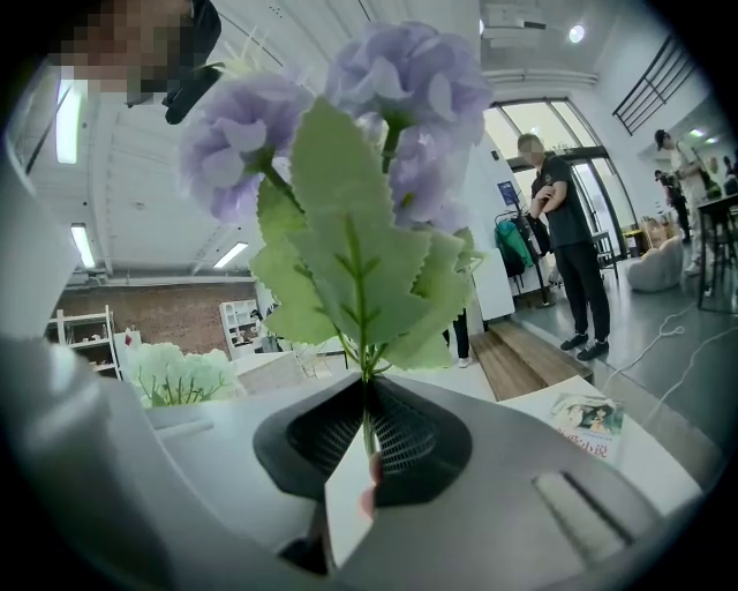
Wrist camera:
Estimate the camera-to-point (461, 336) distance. 6.1 feet
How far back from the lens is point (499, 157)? 8.1 feet
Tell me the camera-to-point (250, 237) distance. 10.2 feet
